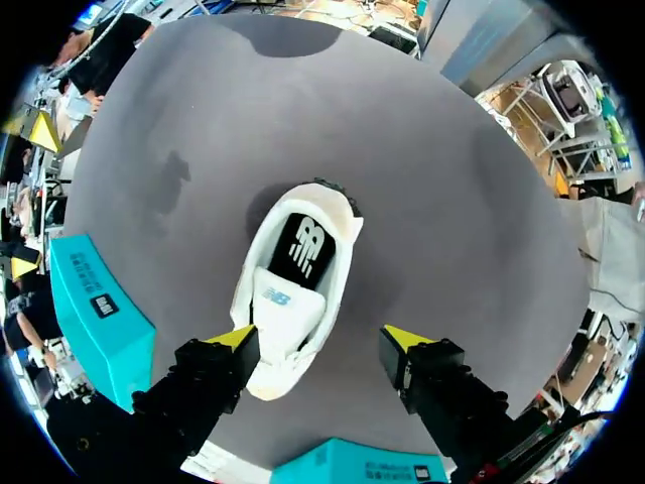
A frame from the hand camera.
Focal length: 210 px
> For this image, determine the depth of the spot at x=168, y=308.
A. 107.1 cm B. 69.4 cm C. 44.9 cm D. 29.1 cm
D.
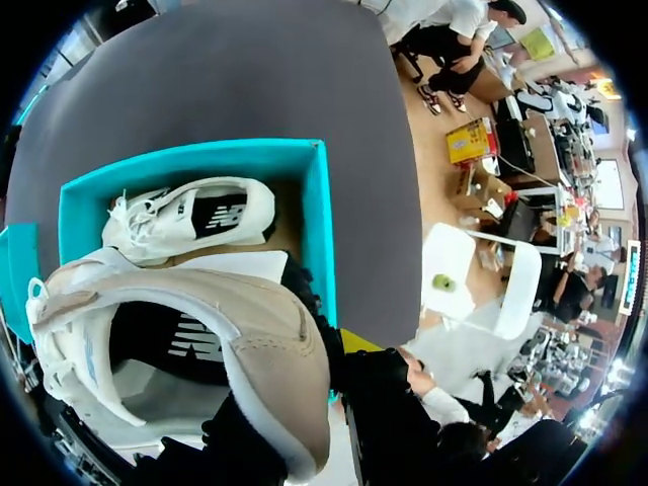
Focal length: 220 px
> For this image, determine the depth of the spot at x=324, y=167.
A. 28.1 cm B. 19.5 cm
B.
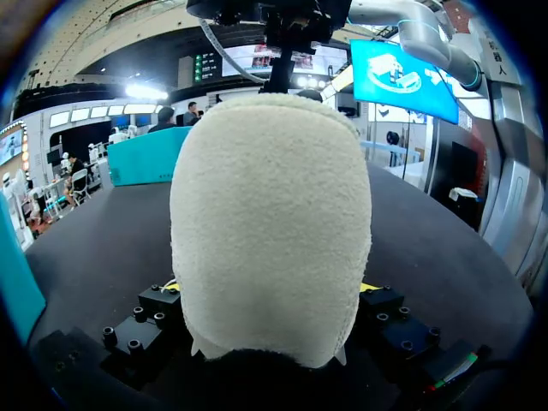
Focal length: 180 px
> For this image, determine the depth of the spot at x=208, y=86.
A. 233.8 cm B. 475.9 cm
B.
